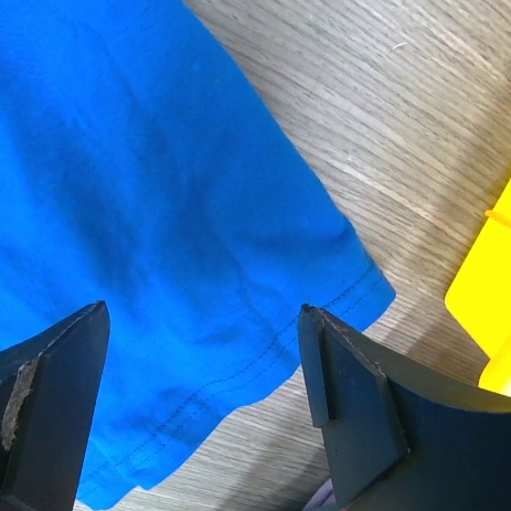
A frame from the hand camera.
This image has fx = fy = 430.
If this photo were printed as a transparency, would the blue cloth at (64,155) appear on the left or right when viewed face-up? Left.
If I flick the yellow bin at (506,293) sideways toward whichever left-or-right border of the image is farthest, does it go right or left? Left.
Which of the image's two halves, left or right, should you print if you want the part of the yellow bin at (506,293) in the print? Right.
